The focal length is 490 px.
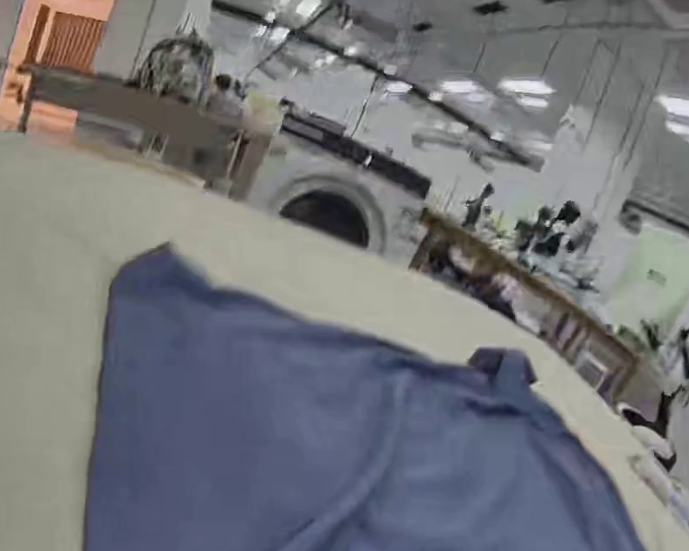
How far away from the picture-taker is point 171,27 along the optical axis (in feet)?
18.605

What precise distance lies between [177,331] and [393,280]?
760 mm

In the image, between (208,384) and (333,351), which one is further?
(333,351)

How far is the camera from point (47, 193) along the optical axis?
1.845 feet

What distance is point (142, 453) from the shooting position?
0.228m

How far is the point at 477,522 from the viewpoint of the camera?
344 mm

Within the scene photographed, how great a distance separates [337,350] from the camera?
0.491 m

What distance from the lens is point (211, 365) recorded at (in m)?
0.340

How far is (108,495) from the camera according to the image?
192mm

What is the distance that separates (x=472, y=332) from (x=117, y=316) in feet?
2.645

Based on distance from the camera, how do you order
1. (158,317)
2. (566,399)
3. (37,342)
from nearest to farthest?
1. (37,342)
2. (158,317)
3. (566,399)

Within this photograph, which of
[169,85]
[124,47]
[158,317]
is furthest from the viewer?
[124,47]

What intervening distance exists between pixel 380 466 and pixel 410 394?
16.5 cm

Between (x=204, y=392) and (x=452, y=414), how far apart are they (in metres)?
0.305

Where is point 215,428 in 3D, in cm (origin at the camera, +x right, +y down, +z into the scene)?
(-7.6, 9.1, 27.9)

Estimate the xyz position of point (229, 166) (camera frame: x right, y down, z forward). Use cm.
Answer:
(-39.6, -40.9, 179.7)

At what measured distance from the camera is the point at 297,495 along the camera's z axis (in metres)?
0.265

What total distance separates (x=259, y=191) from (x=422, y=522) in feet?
4.913

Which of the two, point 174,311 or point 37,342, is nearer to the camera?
point 37,342

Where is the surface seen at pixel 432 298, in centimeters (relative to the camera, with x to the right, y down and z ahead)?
(19.8, 4.4, 112.8)

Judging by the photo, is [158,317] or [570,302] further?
[570,302]

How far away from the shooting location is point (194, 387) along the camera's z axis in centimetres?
30.4

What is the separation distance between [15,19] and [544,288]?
637.7 centimetres
